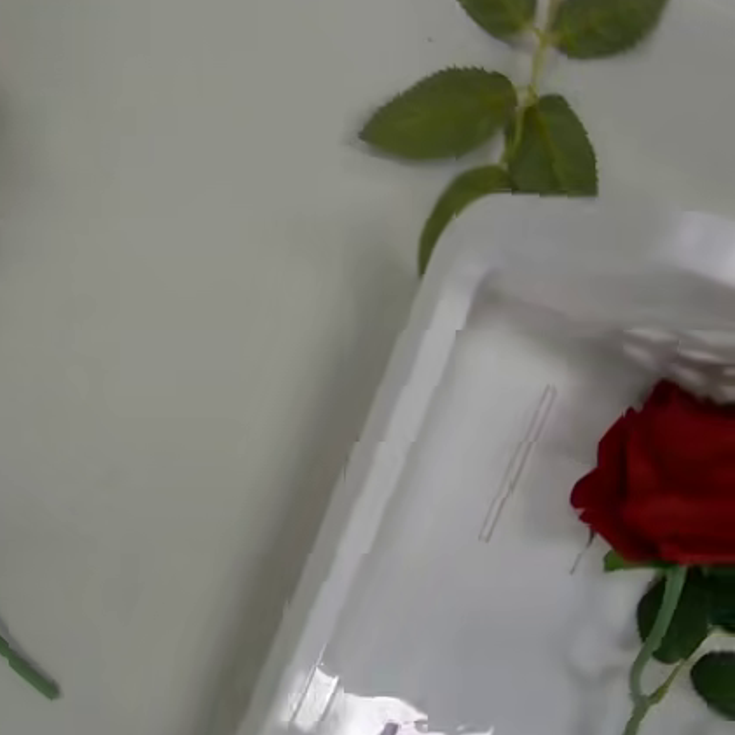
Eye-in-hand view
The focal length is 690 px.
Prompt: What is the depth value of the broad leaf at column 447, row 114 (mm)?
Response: That's 268 millimetres.

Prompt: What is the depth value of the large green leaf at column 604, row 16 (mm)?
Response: That's 262 millimetres.

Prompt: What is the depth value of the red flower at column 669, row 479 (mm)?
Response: That's 278 millimetres.

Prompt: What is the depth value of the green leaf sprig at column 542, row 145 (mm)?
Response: That's 273 millimetres.

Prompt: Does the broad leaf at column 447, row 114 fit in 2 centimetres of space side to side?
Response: no

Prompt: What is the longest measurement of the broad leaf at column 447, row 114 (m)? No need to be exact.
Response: It's 0.05 metres long.

